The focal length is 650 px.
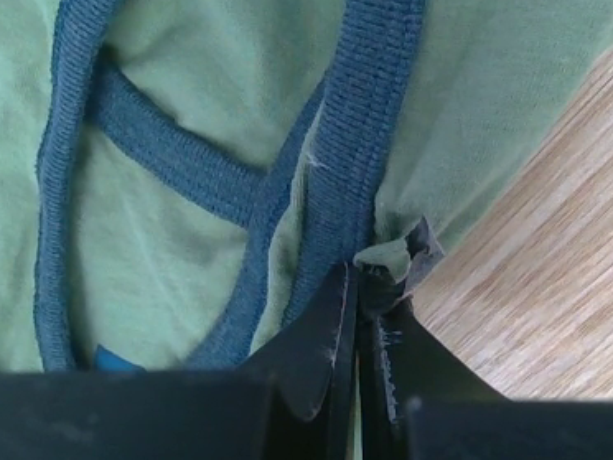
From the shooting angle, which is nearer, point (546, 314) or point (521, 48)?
point (521, 48)

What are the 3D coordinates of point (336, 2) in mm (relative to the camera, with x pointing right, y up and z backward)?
(7, 49, -137)

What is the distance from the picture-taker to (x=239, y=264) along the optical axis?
163mm

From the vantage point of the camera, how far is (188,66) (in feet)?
0.508

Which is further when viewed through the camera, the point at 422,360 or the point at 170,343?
the point at 170,343

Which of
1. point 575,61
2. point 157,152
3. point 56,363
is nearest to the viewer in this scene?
point 575,61

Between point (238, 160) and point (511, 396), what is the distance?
87 mm

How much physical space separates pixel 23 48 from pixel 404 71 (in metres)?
0.099

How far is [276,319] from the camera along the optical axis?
0.155m

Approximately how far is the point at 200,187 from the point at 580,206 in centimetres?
8.9

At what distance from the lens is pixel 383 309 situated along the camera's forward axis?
0.112m

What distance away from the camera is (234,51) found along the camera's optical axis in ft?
0.485

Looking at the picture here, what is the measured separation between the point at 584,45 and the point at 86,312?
147 mm

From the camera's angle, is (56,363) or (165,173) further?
(56,363)

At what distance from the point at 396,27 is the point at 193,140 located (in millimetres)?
58

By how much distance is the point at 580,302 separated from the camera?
5.50 inches

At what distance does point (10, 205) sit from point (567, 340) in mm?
150

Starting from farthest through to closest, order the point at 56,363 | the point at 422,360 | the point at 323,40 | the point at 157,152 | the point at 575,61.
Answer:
the point at 56,363, the point at 157,152, the point at 323,40, the point at 575,61, the point at 422,360

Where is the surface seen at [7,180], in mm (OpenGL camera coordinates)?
(-80, 14, -182)

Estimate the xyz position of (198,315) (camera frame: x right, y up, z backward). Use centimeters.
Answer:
(-2.8, -2.2, -17.2)

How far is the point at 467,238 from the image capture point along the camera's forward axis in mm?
146

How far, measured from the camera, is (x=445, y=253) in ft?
0.465

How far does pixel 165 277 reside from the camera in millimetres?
173
